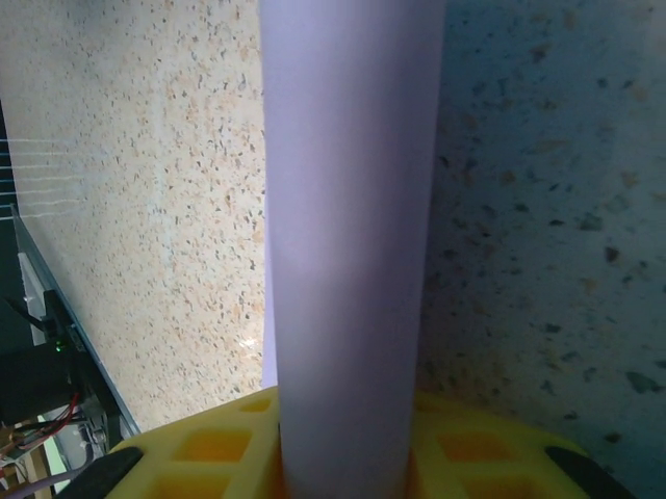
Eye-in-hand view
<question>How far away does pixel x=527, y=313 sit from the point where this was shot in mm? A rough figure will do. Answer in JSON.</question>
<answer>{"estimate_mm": 75}</answer>
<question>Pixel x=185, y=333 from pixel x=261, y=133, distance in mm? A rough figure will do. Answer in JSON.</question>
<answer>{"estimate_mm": 115}</answer>
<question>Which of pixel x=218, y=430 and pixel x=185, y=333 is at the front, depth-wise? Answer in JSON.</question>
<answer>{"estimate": "pixel x=218, y=430"}</answer>
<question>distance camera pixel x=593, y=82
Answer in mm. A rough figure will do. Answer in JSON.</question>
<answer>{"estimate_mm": 61}</answer>
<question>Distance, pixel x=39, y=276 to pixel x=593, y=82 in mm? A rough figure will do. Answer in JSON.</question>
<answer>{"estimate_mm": 598}</answer>
